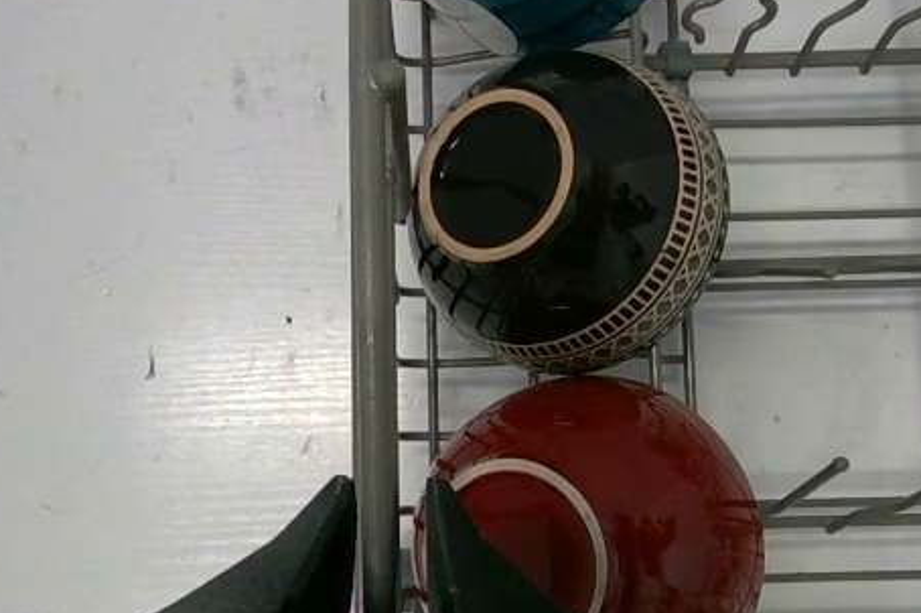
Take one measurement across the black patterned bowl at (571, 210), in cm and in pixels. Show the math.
Actual size ≈ 10.1 cm
Opposite edges: (517, 364), (618, 62)
Size in the image = √((618 - 517)² + (364 - 62)²) = 318 px
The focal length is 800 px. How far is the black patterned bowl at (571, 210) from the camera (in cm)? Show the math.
Distance = focal length · actual size / size in the image = 800 · 10.1 / 318 = 25.4 cm
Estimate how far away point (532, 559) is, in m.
0.226
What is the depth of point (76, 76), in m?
0.370
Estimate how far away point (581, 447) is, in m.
0.235
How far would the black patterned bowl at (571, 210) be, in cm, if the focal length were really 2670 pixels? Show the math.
Distance = focal length · actual size / size in the image = 2670 · 10.1 / 318 = 84.8 cm
